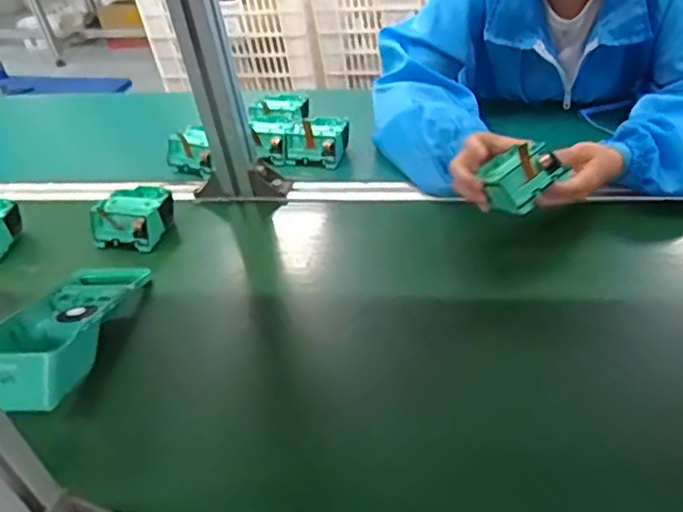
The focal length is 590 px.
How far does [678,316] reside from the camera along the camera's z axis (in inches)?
20.31

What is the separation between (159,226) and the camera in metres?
0.72

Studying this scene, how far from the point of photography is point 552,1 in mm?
753

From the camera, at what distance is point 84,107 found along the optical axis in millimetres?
1617

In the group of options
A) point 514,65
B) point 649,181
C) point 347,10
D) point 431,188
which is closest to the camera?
point 649,181

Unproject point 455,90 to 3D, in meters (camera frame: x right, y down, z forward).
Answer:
(0.157, -0.228, 0.793)

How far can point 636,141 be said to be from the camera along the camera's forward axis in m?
0.64

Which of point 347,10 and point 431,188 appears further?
point 347,10

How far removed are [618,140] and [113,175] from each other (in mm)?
1412

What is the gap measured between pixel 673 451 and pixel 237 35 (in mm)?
1400

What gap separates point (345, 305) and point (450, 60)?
0.38 metres

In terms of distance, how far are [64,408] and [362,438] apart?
299mm

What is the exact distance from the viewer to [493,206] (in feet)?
1.95

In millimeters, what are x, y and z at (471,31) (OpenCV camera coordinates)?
(180, -310, 792)

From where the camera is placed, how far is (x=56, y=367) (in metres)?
0.54

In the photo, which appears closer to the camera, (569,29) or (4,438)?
(4,438)

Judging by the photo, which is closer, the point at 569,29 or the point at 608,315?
the point at 608,315

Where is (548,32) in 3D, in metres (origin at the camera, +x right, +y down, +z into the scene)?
(0.285, -0.309, 0.777)

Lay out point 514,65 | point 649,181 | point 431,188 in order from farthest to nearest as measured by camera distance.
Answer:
point 514,65 > point 431,188 > point 649,181

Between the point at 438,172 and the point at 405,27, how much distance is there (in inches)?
10.09

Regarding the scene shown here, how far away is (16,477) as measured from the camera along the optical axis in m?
0.41

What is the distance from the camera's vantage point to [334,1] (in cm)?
149.0

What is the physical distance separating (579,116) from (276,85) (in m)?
0.99
